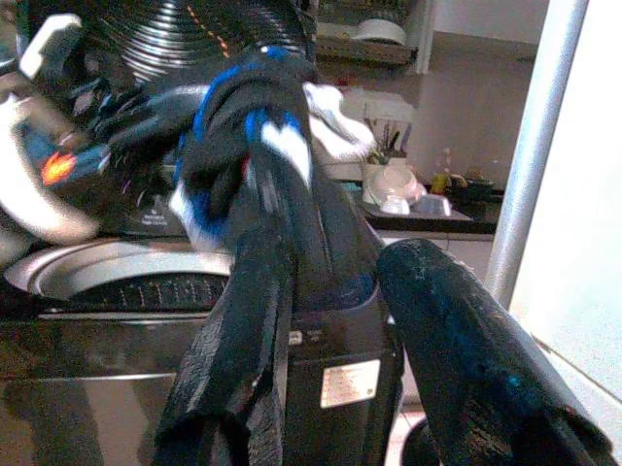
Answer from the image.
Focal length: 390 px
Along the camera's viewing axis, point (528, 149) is 316 mm out.
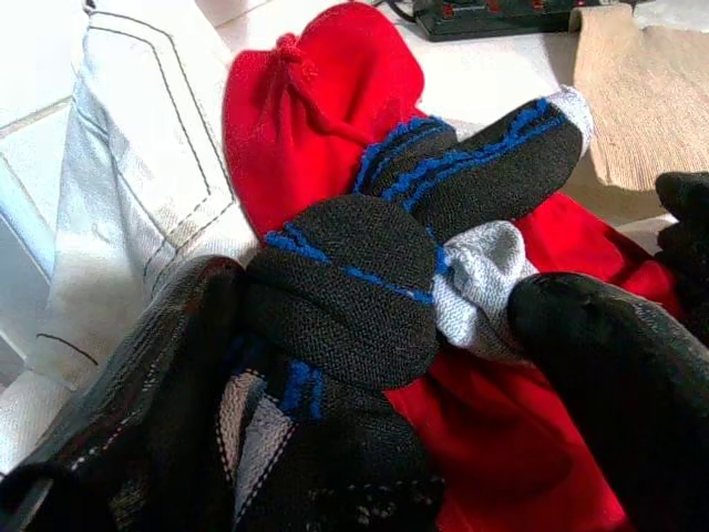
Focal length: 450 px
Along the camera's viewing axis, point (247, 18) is 342 mm out.
